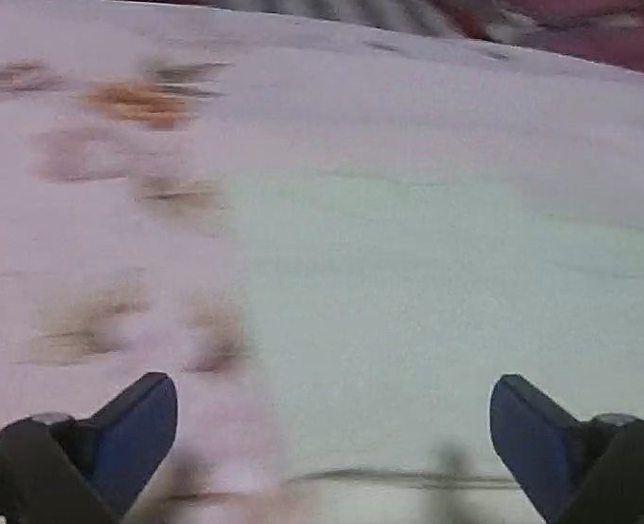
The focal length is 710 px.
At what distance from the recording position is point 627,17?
1272mm

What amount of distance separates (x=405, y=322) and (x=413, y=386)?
0.031 meters

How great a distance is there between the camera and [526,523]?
0.191m

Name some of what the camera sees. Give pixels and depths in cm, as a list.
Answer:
- cream garment (546, 297): 27.6 cm

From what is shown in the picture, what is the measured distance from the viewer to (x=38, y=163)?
0.273m

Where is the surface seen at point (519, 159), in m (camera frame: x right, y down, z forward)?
(0.105, -0.054, 0.364)

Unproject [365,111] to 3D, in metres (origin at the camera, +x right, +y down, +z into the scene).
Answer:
(0.023, -0.080, 0.369)

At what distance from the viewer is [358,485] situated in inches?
7.56

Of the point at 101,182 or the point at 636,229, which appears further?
the point at 636,229

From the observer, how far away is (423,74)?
42.1 cm

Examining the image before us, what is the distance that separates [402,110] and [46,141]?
19.0 cm

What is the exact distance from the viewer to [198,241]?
0.258 metres

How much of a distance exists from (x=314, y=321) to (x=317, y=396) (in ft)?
0.109

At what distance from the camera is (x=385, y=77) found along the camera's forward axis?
0.407 meters

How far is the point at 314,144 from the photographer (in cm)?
33.1

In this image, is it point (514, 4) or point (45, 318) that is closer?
point (45, 318)

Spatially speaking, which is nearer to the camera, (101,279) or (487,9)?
(101,279)

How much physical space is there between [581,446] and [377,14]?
1.302 m
